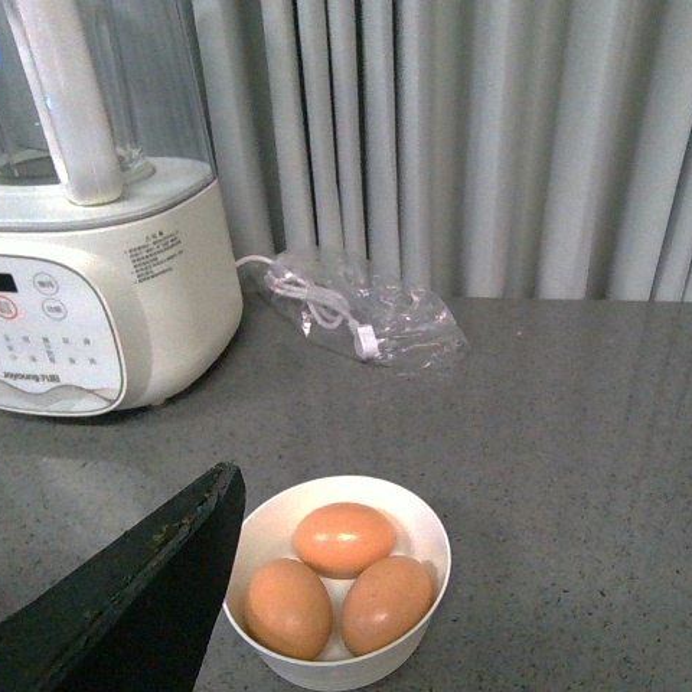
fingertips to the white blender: 15 in.
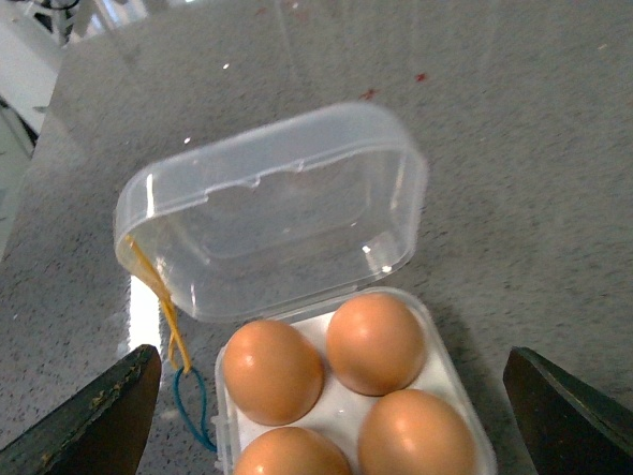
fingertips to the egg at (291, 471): 2 in.
